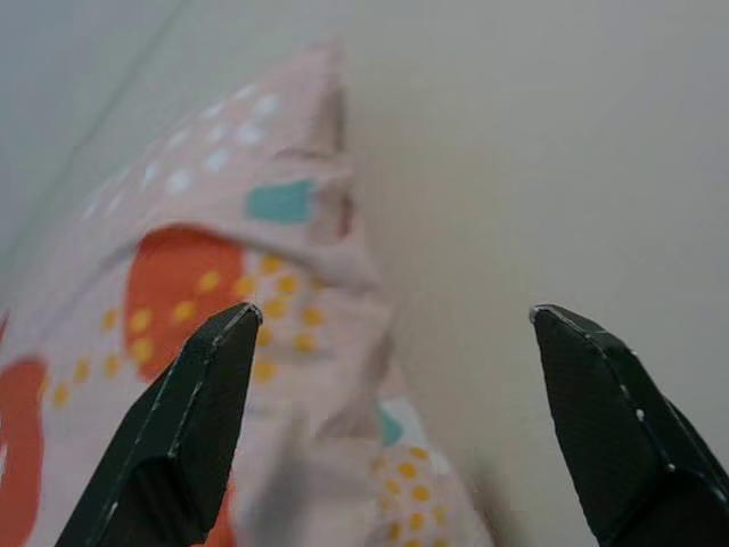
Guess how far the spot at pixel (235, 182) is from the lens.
The depth is 22.7 cm.
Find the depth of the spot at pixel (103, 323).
The depth is 20.4 cm.
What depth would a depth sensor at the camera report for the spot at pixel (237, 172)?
Approximately 23.2 cm.
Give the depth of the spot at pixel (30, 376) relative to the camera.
22.1 cm, roughly.
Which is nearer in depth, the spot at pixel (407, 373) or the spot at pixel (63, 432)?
I'd say the spot at pixel (63, 432).
